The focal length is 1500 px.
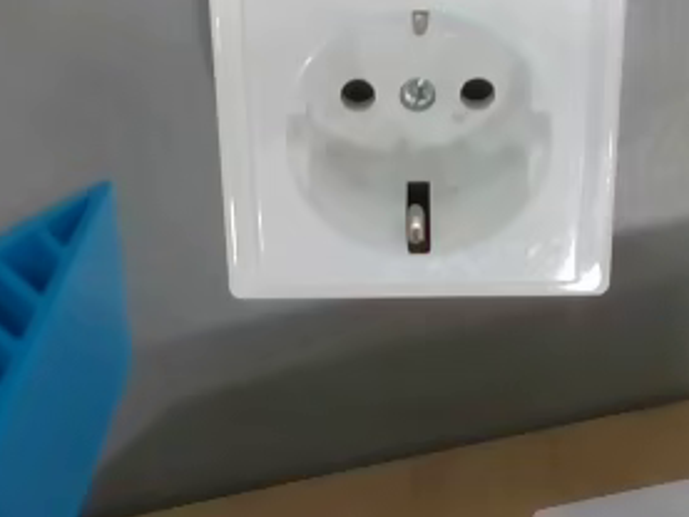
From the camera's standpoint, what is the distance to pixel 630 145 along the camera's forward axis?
280 mm

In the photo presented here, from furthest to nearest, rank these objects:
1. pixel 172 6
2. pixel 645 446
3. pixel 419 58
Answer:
pixel 645 446 → pixel 172 6 → pixel 419 58

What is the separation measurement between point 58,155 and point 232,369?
0.056 metres

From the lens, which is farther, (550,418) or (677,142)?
(550,418)

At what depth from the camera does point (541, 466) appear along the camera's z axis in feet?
0.971

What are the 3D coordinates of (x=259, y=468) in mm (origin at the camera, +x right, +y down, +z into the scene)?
(-18, 44, 317)

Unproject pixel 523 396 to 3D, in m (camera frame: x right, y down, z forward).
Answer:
(0.037, 0.028, 0.307)

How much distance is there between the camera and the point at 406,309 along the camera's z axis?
0.298m

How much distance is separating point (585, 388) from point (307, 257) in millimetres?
94

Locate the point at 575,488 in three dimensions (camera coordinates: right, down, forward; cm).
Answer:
(4.4, 4.4, 28.6)

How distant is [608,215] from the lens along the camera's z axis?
0.234 metres

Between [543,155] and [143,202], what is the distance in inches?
3.57

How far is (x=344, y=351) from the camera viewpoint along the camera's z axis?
303mm

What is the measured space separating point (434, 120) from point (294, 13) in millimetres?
35

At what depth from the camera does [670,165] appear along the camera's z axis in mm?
282

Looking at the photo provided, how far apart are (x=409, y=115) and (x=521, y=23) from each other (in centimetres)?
3.1

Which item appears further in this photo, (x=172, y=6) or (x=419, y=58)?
(x=172, y=6)

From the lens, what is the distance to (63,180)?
11.26 inches

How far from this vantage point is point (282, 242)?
0.768ft

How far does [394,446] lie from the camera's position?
314 millimetres

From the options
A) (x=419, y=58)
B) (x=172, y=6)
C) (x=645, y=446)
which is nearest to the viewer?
(x=419, y=58)

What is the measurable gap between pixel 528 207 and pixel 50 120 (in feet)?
0.320
